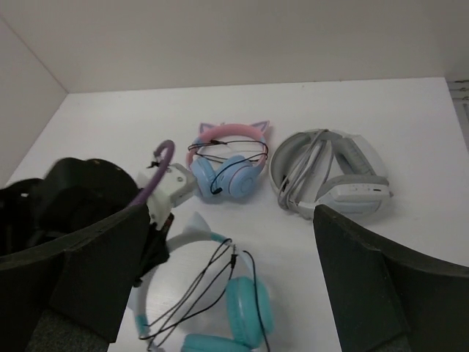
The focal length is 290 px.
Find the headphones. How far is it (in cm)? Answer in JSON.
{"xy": [359, 192], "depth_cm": 45.8}
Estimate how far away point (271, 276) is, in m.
0.498
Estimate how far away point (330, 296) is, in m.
0.121
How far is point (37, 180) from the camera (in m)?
0.263
